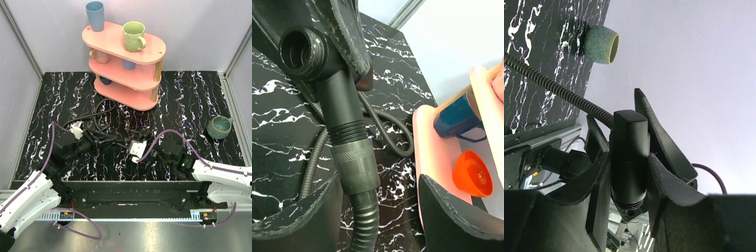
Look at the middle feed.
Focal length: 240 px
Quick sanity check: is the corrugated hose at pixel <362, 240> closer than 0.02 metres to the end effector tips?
No
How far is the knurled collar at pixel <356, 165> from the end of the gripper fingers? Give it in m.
It measures 0.037 metres.
